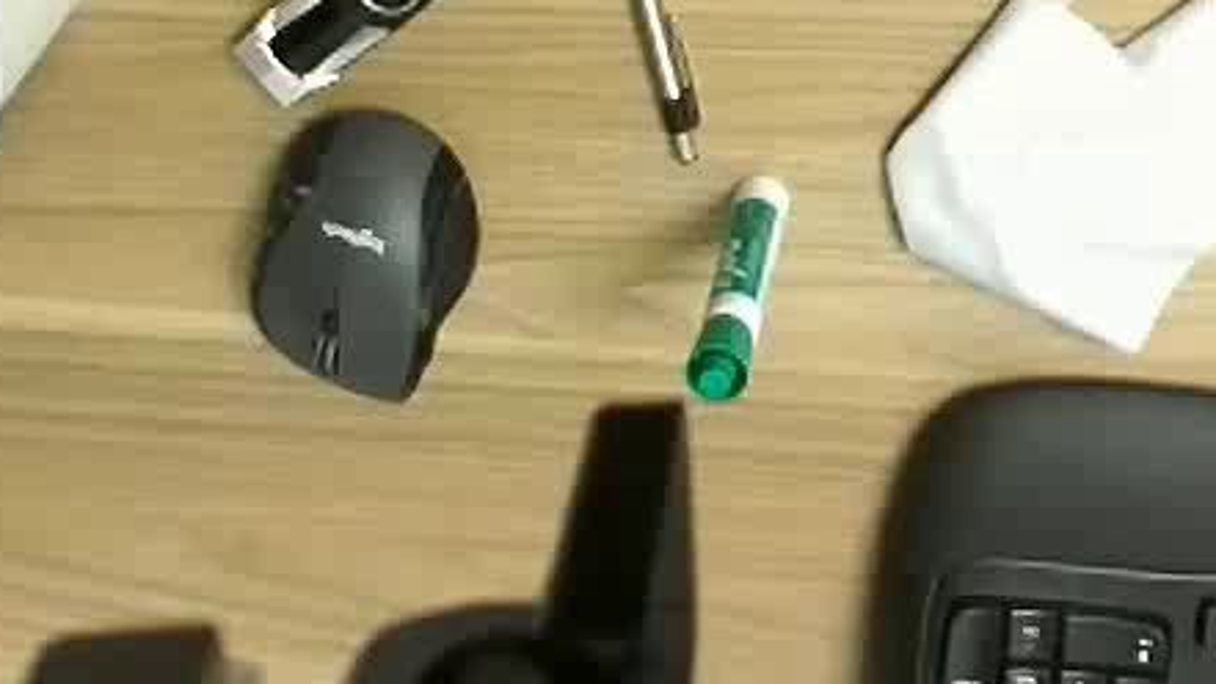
<question>Choose which is wider in reality, the black mouse or the rumpled pale cloth at (1090, 172).</question>
<answer>The rumpled pale cloth.</answer>
<question>Given that the black mouse won't move, must the rumpled pale cloth at (1090, 172) go left or right to reach it?</question>
<answer>Left.</answer>
<question>i want the marker at (743, 288) where the rumpled pale cloth at (1090, 172) is. how far left/right, up/down and forward/back in camera terms?</question>
<answer>11.1 cm right, 3.7 cm up, 3.3 cm forward.</answer>
